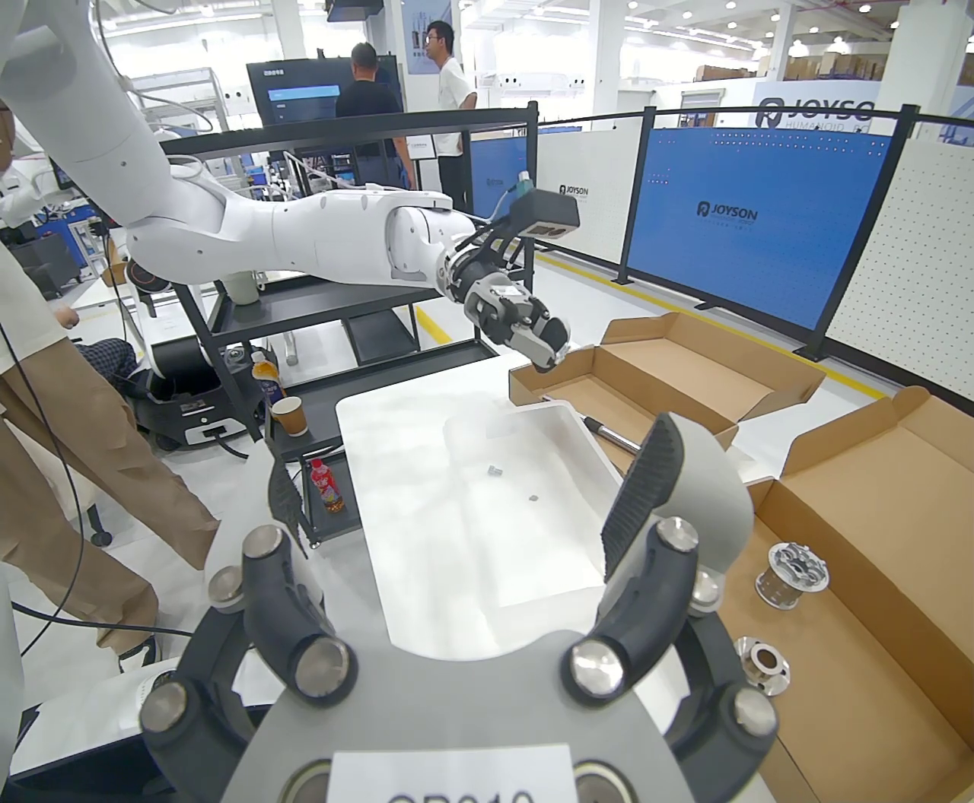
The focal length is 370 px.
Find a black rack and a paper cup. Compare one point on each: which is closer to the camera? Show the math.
Black rack: at (238, 325), depth ≈ 86.3 cm
Paper cup: at (289, 411), depth ≈ 107.5 cm
Compare the depths: 86.3 < 107.5
Answer: black rack
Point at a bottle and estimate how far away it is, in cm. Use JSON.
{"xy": [323, 477], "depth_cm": 116.3}
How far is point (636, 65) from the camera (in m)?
3.984
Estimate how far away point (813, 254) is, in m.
1.745
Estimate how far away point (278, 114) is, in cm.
305.7
